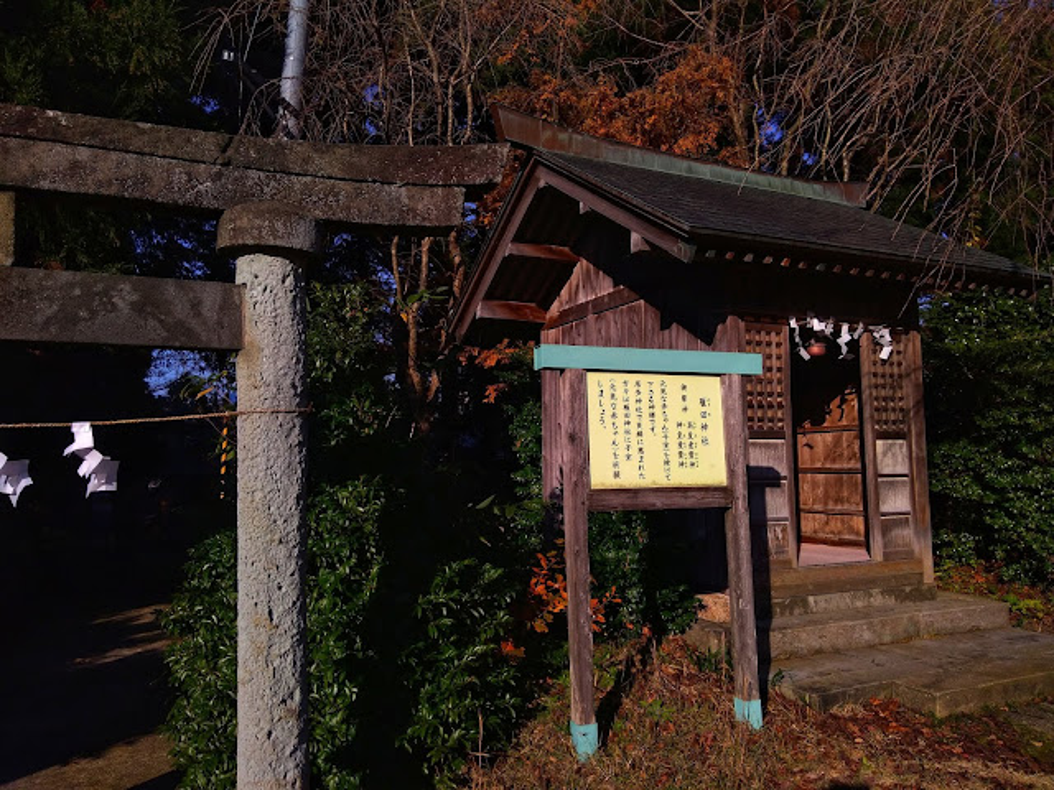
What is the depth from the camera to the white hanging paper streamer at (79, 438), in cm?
373.6
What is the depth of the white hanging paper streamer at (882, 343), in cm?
845.3
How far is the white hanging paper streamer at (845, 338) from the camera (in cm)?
816.0
